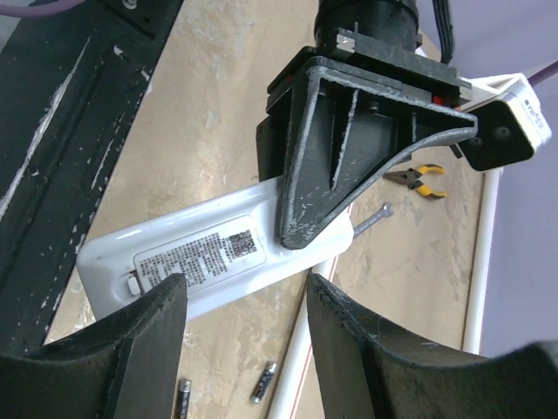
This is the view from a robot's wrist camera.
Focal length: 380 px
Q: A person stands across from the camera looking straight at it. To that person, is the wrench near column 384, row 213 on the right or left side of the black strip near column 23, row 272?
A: left
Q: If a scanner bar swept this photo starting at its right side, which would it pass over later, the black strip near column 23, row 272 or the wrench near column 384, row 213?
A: the black strip
